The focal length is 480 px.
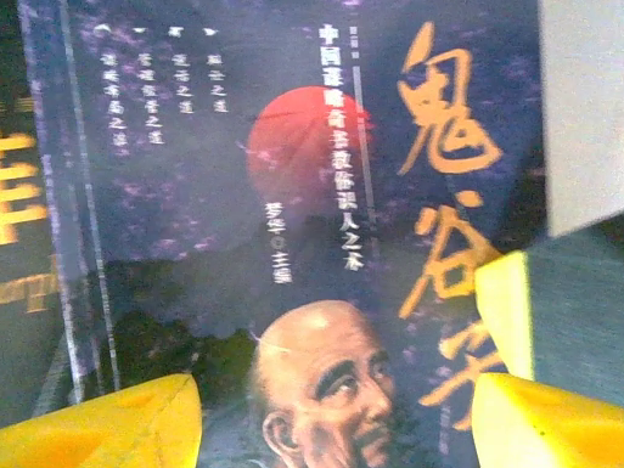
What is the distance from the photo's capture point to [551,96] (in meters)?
0.195

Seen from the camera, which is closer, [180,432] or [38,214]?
[180,432]

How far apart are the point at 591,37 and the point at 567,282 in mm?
148

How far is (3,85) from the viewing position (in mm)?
116

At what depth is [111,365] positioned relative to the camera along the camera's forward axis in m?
0.126

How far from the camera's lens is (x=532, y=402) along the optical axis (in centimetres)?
7.6

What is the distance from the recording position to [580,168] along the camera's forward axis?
202 millimetres

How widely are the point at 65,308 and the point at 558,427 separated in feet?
0.368

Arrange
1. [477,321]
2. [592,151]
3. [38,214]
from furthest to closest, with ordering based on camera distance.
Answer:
[592,151], [477,321], [38,214]

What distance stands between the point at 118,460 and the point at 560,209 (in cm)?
19.1

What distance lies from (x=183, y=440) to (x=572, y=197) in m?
0.184

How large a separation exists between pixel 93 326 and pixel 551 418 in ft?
0.348

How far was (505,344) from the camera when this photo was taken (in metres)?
0.132

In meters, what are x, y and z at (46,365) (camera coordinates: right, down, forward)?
(-0.066, 0.033, 0.122)

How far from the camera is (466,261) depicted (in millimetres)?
157

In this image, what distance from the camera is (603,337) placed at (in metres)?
0.104

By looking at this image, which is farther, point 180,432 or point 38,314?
point 38,314

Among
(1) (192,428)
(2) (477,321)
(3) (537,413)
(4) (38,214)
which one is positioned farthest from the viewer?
(2) (477,321)

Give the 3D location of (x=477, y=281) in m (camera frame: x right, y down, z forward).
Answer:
(0.054, 0.015, 0.154)

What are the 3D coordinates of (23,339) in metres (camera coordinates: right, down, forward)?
(-0.071, 0.026, 0.120)

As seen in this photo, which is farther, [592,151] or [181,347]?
[592,151]

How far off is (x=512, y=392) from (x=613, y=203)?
0.170 metres

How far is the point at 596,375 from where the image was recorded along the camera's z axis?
0.106m
